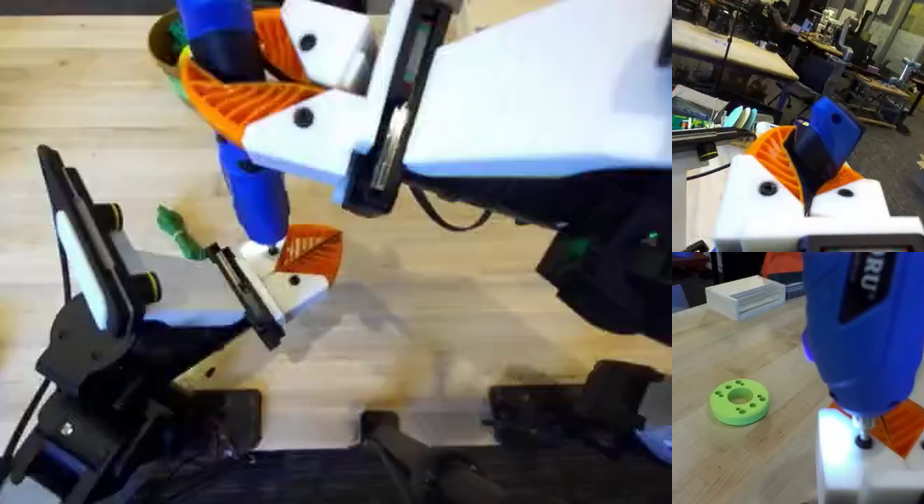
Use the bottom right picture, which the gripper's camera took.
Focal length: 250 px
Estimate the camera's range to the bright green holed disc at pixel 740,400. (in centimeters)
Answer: It's 40.1 cm away.
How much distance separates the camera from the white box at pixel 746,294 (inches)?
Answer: Looks like 25.2 in.
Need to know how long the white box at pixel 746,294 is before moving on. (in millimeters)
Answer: 215 mm, roughly.
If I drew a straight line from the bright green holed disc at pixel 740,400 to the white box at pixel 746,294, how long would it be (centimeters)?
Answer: Around 34.6 cm.
